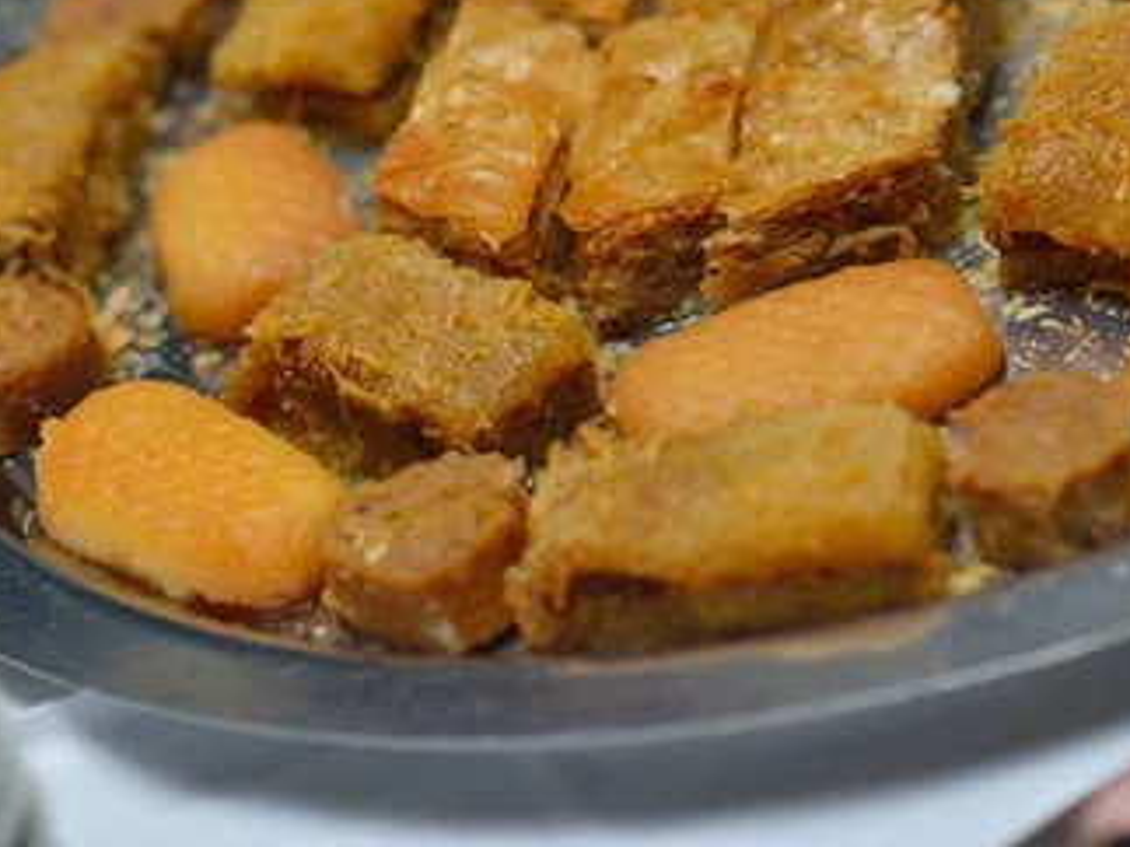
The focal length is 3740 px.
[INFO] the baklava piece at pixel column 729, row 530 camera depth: 650 millimetres
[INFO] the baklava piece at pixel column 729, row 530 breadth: 35 millimetres
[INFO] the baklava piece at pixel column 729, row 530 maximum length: 75 millimetres
